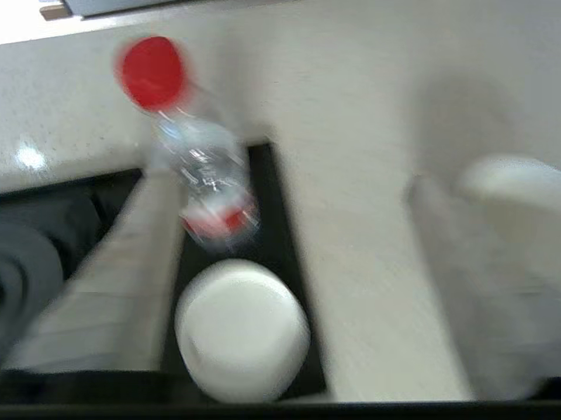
| measured depth of the spot at pixel 12,238 (m) | 0.327 |
| larger camera distance the spot at pixel 500,216 or the spot at pixel 265,329 | spot at pixel 500,216 |
| range to the spot at pixel 86,234 (m) | 0.330 |
